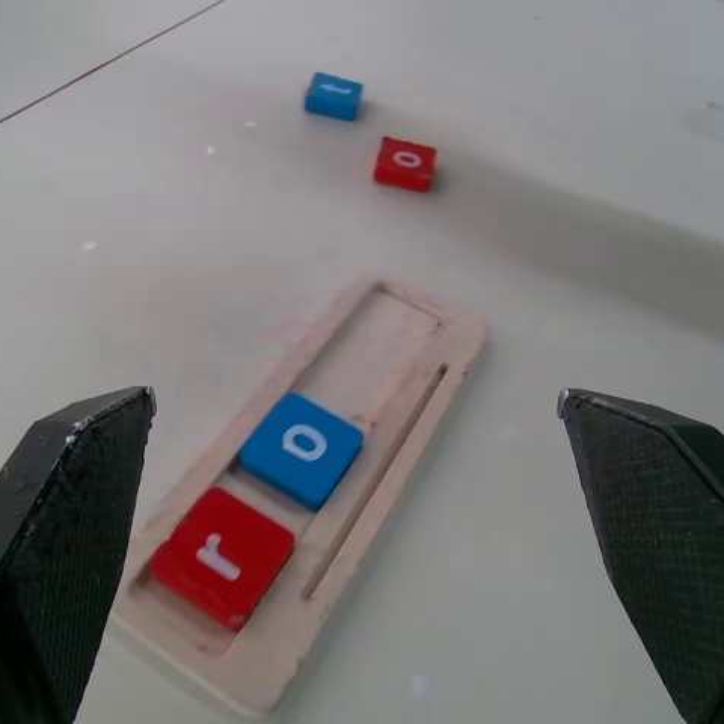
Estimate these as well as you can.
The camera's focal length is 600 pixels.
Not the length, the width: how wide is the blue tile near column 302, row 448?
3.2 cm
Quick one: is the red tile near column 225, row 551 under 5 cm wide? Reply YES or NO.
YES
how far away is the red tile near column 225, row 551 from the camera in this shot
16.9 cm
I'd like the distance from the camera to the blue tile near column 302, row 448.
19.4 cm
